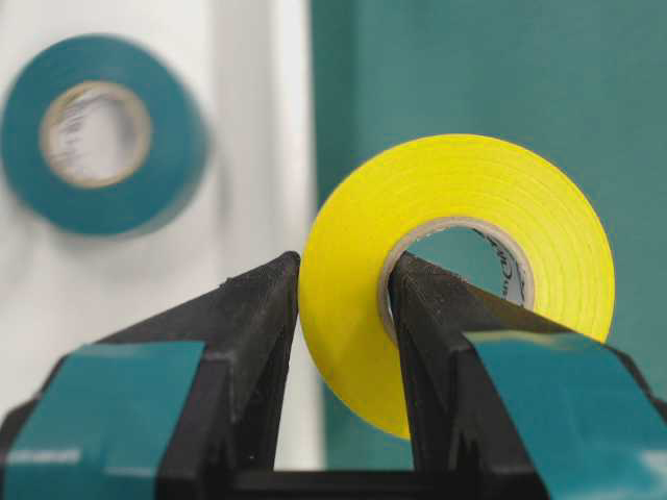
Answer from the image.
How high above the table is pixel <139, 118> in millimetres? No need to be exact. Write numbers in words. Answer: nineteen millimetres
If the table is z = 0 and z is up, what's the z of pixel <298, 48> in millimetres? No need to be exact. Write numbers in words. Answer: thirty-eight millimetres
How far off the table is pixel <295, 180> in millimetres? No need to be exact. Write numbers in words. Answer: thirty-eight millimetres
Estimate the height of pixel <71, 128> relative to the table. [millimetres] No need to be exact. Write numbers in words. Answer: sixteen millimetres
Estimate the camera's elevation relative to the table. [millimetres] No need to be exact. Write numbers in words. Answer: two hundred forty-one millimetres
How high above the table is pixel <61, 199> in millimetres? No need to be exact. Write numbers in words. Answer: eighteen millimetres
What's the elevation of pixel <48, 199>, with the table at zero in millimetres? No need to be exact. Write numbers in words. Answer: eighteen millimetres
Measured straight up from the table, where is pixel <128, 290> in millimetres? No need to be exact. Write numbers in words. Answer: zero millimetres
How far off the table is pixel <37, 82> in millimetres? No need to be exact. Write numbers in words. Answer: eighteen millimetres
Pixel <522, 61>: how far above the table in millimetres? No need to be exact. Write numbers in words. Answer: zero millimetres
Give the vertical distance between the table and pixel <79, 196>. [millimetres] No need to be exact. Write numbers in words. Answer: eighteen millimetres
